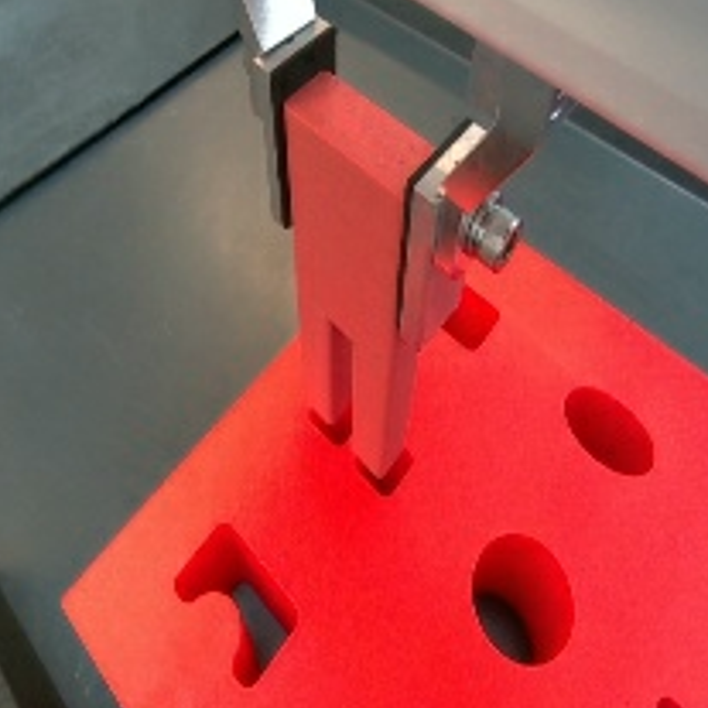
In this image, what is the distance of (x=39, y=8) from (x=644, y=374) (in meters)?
0.409

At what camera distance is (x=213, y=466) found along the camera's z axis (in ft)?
0.687

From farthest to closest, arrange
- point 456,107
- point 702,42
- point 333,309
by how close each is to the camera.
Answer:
1. point 456,107
2. point 333,309
3. point 702,42

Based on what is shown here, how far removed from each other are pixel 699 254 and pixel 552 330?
0.528 ft

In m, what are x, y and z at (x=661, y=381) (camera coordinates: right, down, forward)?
(0.132, 0.009, 0.232)

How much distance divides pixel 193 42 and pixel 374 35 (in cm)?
14.8

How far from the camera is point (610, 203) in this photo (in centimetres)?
35.7

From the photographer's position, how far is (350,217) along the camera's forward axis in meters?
0.130

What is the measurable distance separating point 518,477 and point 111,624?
15.5 centimetres

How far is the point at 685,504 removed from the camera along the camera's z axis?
0.206 m

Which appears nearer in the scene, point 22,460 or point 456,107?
point 22,460

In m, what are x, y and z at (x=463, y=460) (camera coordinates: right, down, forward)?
(0.043, 0.032, 0.213)

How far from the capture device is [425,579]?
0.191 m

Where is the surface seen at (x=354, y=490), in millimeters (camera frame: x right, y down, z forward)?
(0, 40, 206)

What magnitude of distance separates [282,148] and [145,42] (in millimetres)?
324

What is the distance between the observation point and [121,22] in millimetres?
387

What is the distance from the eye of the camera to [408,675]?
17.6 cm

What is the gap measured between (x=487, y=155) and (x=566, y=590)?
0.136 m

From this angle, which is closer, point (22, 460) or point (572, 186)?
point (22, 460)

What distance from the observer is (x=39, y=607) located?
9.04 inches

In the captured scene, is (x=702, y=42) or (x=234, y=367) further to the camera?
(x=234, y=367)

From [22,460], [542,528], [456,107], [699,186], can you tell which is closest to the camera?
[542,528]

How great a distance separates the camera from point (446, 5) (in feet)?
0.277
